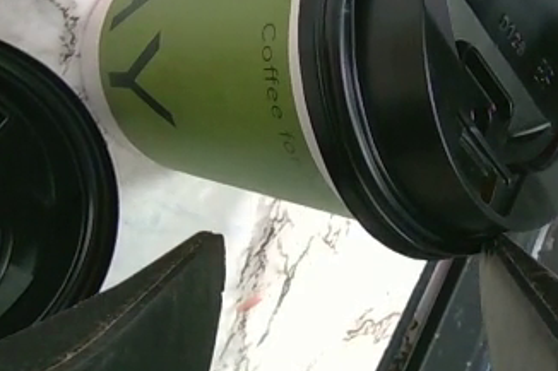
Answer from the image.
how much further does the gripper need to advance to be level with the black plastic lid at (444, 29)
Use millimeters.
~14 mm
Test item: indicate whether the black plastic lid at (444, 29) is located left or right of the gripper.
Right
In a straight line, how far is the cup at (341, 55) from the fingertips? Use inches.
~2.0 in
